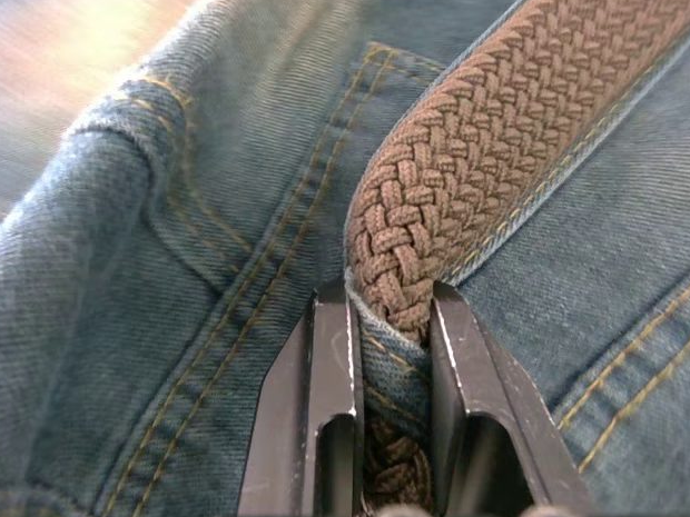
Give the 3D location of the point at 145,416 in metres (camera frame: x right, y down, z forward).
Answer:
(-0.039, 0.030, 0.085)

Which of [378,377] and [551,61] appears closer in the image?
[378,377]

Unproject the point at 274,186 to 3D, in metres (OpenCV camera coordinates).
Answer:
(-0.017, -0.017, 0.105)

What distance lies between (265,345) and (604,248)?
0.081 m

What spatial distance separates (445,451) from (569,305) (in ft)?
0.173

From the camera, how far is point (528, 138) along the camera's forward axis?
0.300ft

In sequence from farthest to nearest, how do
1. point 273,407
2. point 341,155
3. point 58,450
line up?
point 341,155 > point 58,450 > point 273,407

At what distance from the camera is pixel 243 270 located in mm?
97

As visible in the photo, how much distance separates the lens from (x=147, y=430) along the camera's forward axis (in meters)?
0.084

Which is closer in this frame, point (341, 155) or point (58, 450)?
point (58, 450)

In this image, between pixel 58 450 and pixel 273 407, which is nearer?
pixel 273 407

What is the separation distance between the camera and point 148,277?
93 mm

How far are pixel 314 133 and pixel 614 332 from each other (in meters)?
0.083

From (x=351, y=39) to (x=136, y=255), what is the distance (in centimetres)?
8.3

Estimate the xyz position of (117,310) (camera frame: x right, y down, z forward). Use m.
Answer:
(-0.047, 0.011, 0.091)

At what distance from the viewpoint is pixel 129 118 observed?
9.0 cm

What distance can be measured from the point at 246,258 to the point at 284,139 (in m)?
0.033

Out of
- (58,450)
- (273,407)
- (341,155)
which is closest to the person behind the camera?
(273,407)

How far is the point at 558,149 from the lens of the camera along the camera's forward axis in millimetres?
95

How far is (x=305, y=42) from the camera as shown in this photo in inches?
4.81

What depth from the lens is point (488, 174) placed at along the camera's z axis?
0.089 m

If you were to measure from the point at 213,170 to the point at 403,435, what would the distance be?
0.072 metres

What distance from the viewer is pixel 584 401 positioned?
8.8 cm
